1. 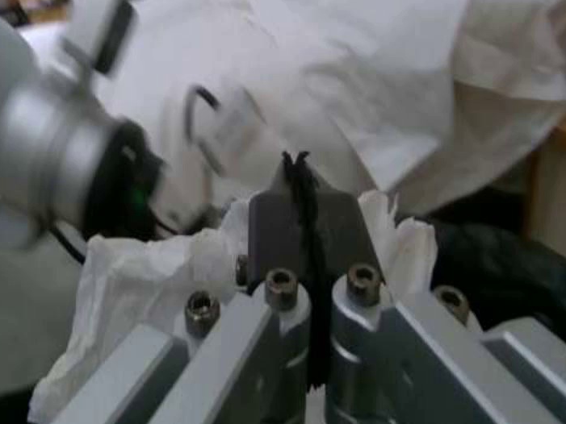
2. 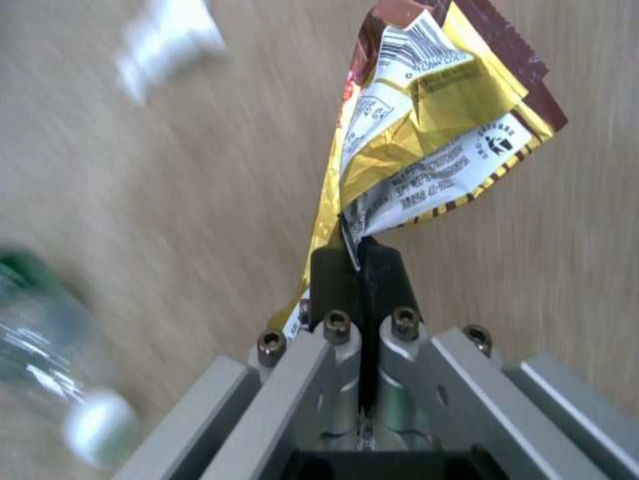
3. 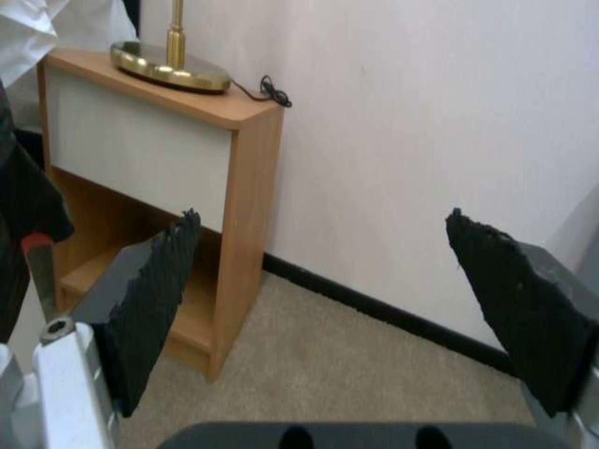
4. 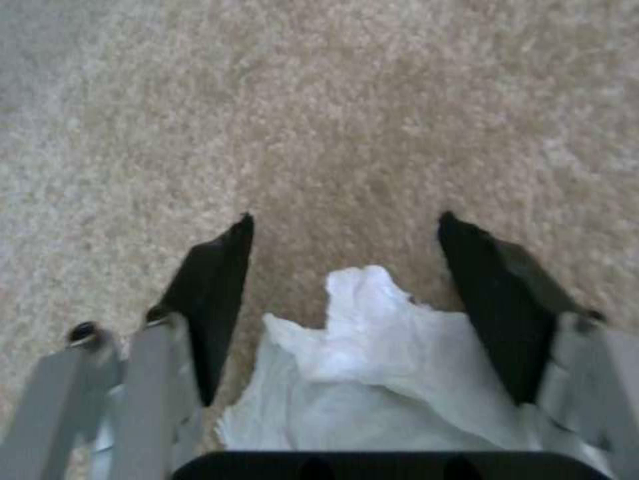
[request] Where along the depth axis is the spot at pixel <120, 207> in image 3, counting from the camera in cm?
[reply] 81 cm
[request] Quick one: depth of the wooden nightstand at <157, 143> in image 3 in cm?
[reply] 54 cm
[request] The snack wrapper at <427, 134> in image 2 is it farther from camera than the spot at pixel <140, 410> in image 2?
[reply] no
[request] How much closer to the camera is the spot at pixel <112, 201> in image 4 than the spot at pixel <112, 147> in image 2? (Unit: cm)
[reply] 10 cm
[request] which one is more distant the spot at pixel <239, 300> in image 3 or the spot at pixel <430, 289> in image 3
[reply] the spot at pixel <430, 289> in image 3
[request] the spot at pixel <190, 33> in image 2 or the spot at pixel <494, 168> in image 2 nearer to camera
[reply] the spot at pixel <494, 168> in image 2
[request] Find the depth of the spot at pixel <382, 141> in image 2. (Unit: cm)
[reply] 12 cm
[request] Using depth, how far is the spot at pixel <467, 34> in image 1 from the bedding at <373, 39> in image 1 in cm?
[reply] 10 cm
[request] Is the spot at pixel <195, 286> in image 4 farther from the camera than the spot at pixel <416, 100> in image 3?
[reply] no
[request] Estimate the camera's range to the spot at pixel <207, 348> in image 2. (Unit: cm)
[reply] 20 cm
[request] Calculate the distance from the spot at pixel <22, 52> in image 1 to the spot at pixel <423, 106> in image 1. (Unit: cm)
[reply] 38 cm
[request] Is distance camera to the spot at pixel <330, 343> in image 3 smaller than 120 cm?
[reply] yes
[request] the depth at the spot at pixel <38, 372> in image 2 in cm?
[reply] 23 cm
